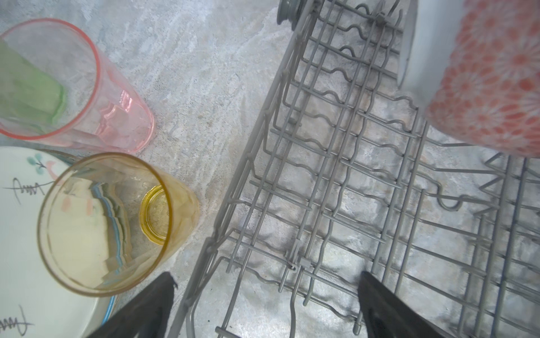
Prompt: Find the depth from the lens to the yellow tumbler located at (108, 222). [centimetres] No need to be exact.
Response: 17

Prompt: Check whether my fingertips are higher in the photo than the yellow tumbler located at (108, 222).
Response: no

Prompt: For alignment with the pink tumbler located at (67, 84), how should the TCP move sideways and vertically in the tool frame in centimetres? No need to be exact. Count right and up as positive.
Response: [-23, 8]

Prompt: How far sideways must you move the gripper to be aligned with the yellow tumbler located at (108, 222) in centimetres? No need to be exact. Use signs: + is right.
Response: -14

